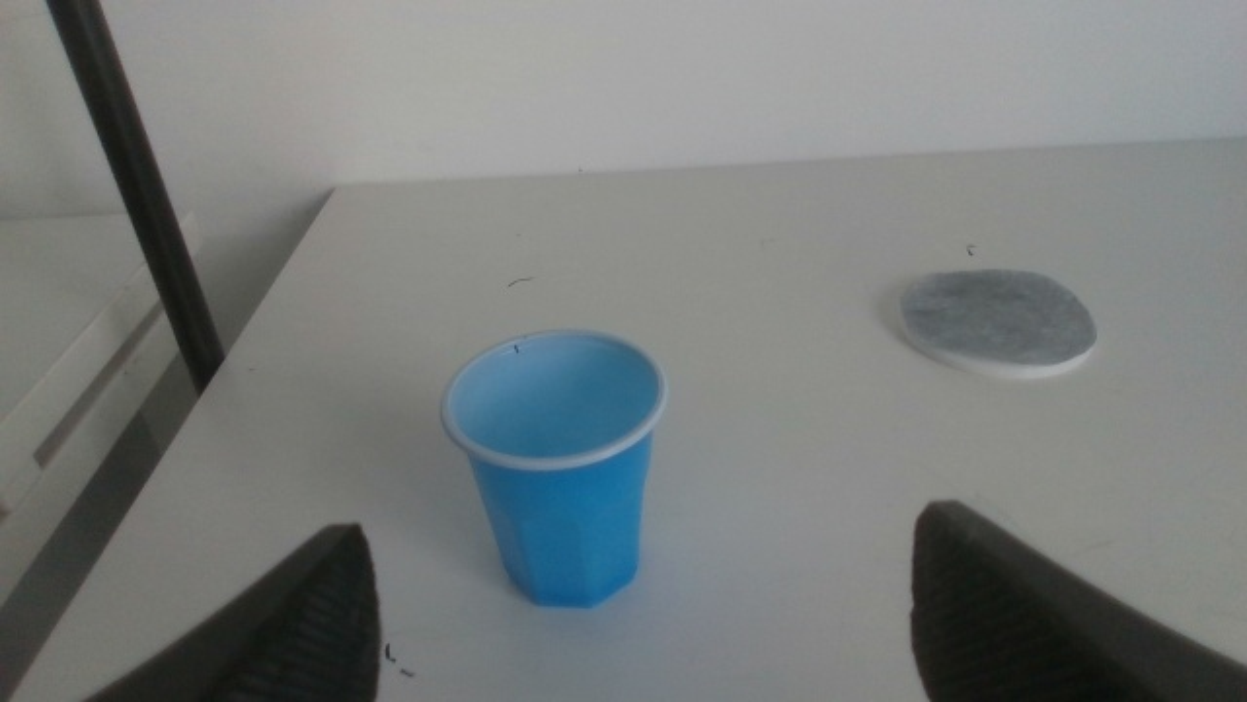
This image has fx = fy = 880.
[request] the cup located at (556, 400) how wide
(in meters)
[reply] Around 0.06 meters across.
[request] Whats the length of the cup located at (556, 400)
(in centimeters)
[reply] It comes to about 9 centimeters.
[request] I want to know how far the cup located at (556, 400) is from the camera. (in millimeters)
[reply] Estimated at 332 millimeters.
